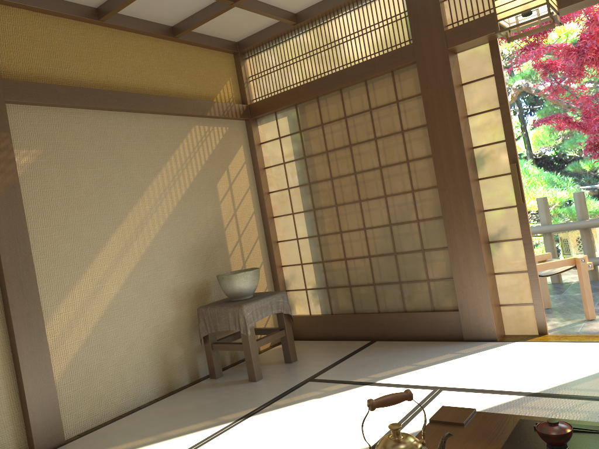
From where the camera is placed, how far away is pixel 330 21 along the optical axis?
4570mm

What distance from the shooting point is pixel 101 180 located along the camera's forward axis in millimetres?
3842

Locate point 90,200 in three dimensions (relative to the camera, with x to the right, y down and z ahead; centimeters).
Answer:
(-151, -18, 375)

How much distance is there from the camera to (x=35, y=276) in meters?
3.30

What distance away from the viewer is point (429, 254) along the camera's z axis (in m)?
4.25

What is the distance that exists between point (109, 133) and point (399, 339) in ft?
9.49

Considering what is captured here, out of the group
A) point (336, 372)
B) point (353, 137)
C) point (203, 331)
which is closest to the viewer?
point (336, 372)

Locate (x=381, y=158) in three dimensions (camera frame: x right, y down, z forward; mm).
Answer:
(699, -560, 4414)

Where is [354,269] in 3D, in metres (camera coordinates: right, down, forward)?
(0.50, 0.41, 4.70)

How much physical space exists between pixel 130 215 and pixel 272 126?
1750mm

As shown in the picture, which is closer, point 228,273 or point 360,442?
point 360,442

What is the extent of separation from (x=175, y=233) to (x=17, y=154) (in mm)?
1341

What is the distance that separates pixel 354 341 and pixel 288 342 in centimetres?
69

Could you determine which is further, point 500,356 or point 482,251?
point 482,251

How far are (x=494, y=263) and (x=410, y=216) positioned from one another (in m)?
0.75

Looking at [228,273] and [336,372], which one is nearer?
[336,372]

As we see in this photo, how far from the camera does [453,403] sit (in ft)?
9.43

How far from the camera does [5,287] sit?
3158 millimetres

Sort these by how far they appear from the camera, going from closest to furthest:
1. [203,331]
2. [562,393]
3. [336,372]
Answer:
[562,393]
[336,372]
[203,331]

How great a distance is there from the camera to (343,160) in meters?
4.65

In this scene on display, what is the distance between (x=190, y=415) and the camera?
3.41 metres

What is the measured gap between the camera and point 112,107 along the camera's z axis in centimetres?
391

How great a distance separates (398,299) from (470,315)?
655 mm
